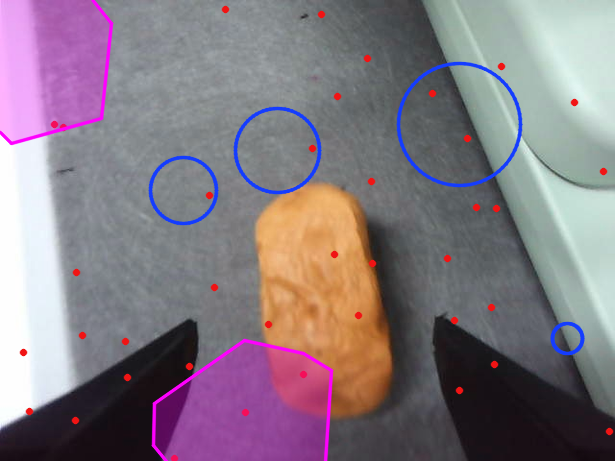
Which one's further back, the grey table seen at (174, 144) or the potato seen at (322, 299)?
the grey table
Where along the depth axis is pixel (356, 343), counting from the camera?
approximately 16.2 cm
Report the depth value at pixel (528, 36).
approximately 15.6 cm
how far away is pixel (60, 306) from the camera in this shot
approximately 20.5 cm
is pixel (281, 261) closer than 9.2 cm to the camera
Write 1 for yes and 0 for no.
0
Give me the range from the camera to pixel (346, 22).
approximately 25.7 cm
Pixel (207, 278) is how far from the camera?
approximately 21.0 cm
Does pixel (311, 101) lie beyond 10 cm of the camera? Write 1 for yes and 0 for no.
1
